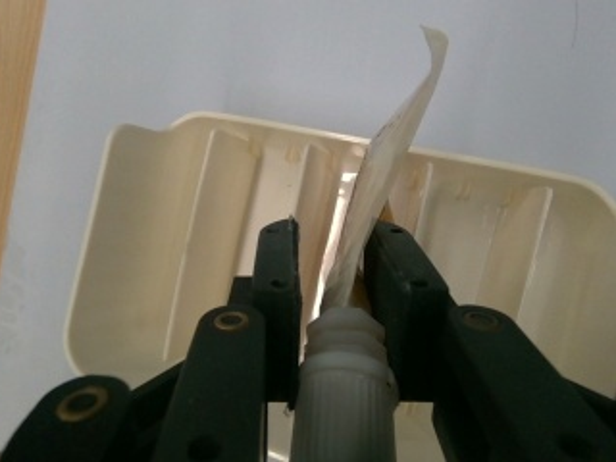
Prompt: how far between the ribbed white spout located at <343, 384> and the point at <466, 357>
[millimeters] Number only.
Response: 22

Prompt: Between the ribbed white spout located at <343, 384> and the point at <293, 206>, which is nearer the lens?
Response: ribbed white spout located at <343, 384>

Prompt: How much distance separates the camera from the point at <563, 289>? [millimeters] Number only.
Response: 222

Prompt: Please tell me the depth of the point at <101, 135> as seen from the camera. [millimeters] Number only.
Response: 290

